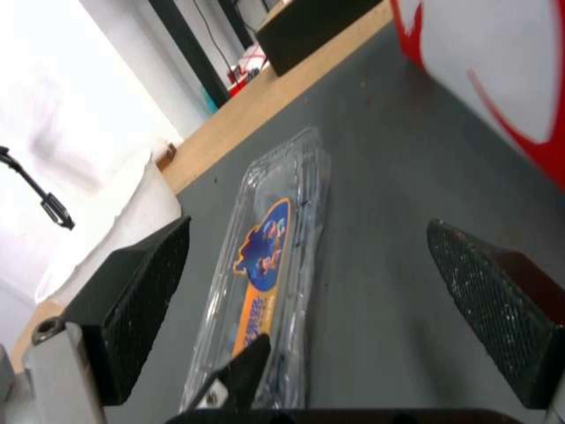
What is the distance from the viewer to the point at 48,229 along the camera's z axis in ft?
3.135

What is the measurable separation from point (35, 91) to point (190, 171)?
18.08 inches

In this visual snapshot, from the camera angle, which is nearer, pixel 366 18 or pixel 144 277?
pixel 144 277

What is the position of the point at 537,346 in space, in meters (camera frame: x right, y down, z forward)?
(0.063, 0.024, 0.069)

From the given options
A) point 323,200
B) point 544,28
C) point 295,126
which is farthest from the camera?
point 295,126

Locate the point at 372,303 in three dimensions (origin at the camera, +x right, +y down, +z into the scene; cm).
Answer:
(6.2, 4.6, 19.5)

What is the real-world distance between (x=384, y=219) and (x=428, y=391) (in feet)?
0.338

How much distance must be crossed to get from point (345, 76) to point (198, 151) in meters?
0.364

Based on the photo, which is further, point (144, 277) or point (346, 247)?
point (346, 247)

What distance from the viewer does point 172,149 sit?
74.7 centimetres

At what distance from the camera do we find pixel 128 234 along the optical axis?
381mm

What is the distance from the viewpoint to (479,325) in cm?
9.1

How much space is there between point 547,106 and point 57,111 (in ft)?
3.066

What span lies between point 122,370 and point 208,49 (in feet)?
3.029

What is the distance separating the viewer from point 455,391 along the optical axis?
141 mm

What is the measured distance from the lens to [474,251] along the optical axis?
0.298ft

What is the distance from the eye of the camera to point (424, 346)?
6.34 inches

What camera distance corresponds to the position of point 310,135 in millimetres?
367

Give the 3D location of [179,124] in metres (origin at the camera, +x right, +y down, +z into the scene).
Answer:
(-0.278, -0.186, 0.775)

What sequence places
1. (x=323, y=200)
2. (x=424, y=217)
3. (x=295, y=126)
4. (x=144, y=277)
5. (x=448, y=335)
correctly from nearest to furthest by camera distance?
(x=144, y=277) < (x=448, y=335) < (x=424, y=217) < (x=323, y=200) < (x=295, y=126)

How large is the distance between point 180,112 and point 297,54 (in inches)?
16.12

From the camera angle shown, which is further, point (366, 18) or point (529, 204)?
point (366, 18)

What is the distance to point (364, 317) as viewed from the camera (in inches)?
7.60
